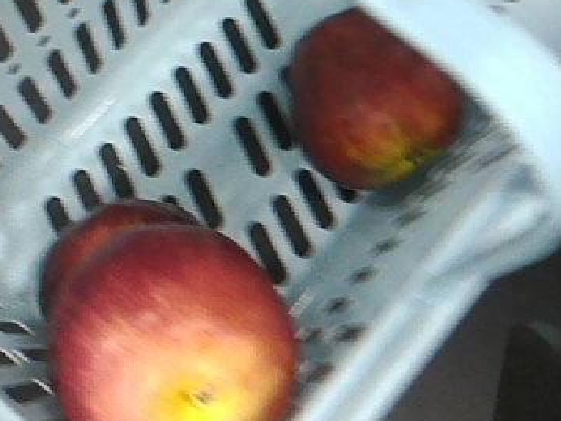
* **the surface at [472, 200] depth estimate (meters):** 0.255
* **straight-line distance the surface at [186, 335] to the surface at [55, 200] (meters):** 0.147
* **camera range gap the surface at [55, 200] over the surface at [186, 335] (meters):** 0.121
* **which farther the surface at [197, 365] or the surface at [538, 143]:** surface at [197, 365]
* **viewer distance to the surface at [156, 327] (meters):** 0.227
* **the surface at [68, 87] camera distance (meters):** 0.323
